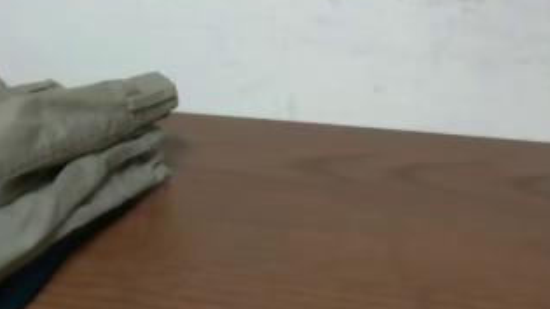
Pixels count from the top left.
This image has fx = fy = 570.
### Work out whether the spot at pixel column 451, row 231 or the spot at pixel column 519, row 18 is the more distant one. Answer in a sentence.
It would be the spot at pixel column 519, row 18.

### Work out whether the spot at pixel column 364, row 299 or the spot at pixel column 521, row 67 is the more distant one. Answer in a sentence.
It would be the spot at pixel column 521, row 67.

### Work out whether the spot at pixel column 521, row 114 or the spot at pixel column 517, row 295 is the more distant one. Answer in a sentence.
It would be the spot at pixel column 521, row 114.

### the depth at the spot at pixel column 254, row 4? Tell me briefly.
Looks like 57.8 centimetres.

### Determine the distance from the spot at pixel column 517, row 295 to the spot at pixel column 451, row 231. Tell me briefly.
Roughly 8.3 centimetres in a straight line.

